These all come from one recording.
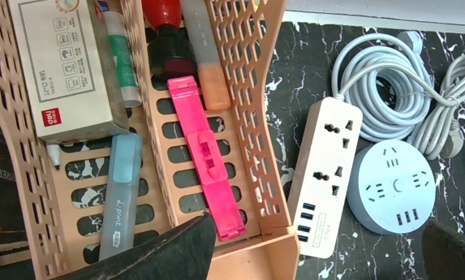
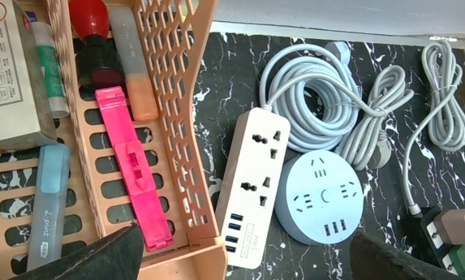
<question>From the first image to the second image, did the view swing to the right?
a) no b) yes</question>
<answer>b)</answer>
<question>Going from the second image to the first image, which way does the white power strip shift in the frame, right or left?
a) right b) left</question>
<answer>a)</answer>
